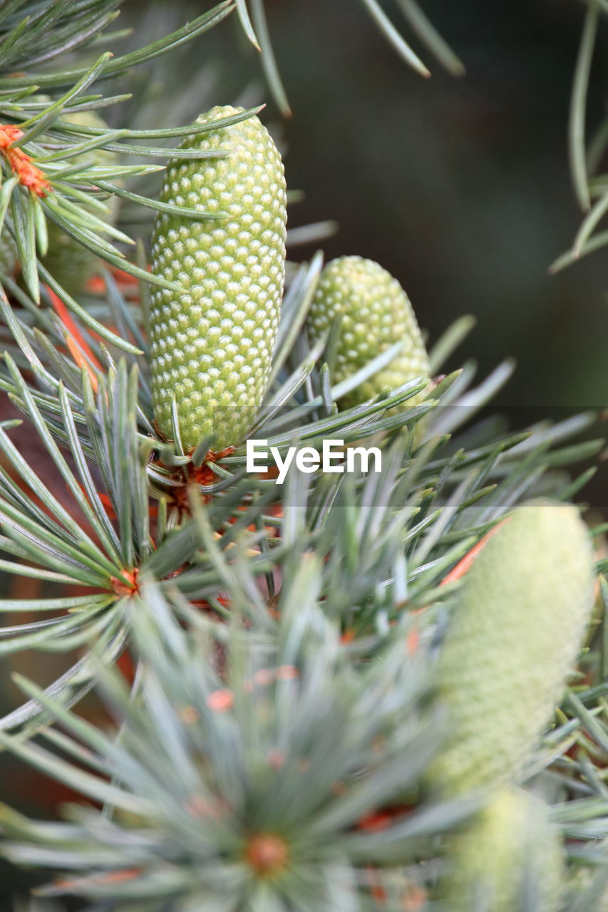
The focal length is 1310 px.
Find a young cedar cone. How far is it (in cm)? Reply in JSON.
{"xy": [218, 282], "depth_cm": 13.3}
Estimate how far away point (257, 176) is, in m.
0.13
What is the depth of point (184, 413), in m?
0.14
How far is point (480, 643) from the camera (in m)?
0.10
